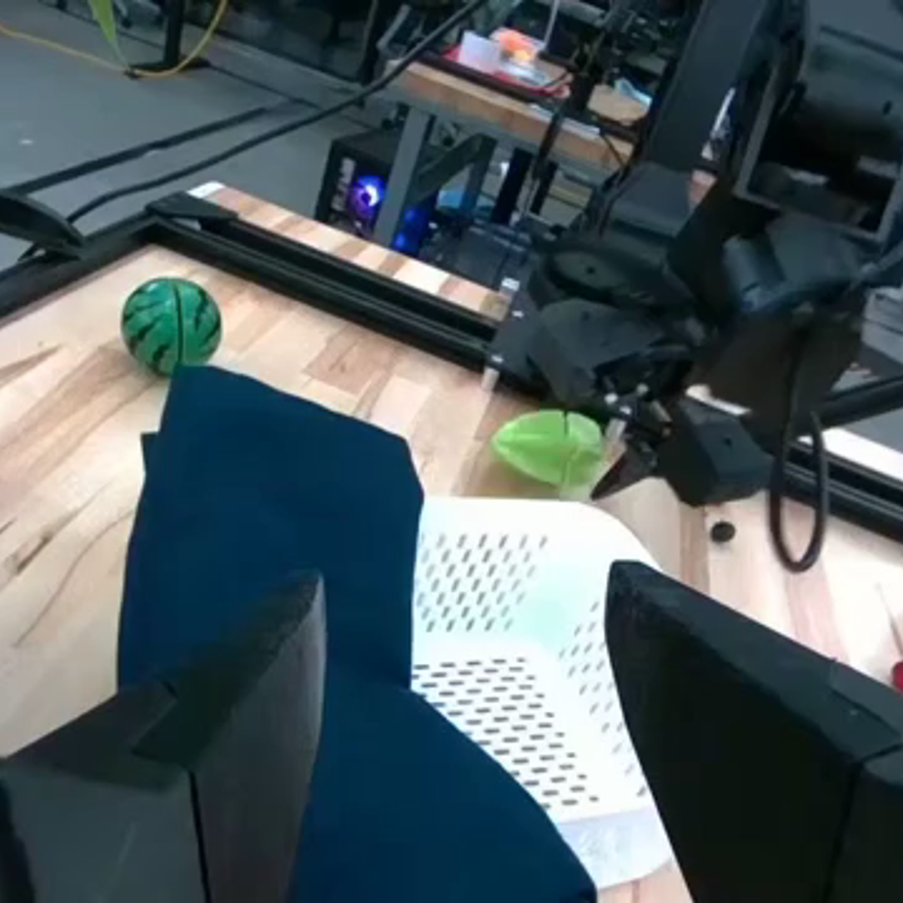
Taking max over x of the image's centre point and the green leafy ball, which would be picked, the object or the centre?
the centre

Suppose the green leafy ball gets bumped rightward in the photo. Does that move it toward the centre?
yes

